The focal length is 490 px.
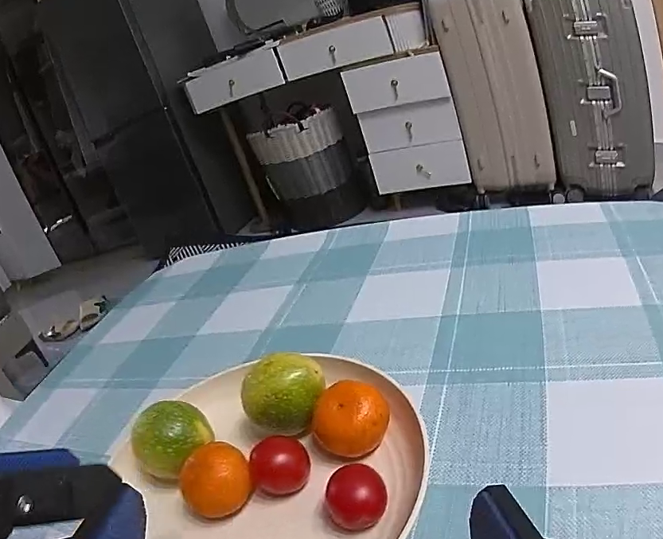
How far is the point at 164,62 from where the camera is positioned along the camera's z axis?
1820mm

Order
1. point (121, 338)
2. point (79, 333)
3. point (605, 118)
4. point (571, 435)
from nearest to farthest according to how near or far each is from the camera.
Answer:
1. point (571, 435)
2. point (121, 338)
3. point (605, 118)
4. point (79, 333)

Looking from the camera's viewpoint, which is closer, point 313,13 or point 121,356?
point 121,356

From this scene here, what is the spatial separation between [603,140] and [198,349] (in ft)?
4.721

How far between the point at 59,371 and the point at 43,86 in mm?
2268

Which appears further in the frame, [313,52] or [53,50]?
[53,50]

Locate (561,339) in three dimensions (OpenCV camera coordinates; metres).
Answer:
(0.149, 0.040, 0.290)

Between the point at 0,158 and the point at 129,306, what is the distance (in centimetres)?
260.0

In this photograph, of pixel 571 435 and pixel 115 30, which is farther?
pixel 115 30

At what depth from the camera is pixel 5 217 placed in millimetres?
2611

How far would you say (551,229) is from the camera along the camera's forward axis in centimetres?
42.8

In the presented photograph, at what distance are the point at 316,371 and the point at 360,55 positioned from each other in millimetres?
1509

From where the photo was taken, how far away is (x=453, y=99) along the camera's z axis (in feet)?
4.976

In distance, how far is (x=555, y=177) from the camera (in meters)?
1.499

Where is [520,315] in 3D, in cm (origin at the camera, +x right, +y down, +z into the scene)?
(13.3, 2.8, 32.6)

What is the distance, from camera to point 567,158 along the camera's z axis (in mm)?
1449

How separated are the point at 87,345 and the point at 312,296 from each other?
279 millimetres

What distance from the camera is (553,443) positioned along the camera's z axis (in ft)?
0.725

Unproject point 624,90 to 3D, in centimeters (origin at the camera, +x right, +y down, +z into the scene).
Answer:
(89.1, -59.8, 124.6)

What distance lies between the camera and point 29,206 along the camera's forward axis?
251.9 cm

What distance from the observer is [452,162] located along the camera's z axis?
1.630 m

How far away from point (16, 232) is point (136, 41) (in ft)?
5.523

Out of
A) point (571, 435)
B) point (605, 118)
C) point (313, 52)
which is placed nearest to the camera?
point (571, 435)
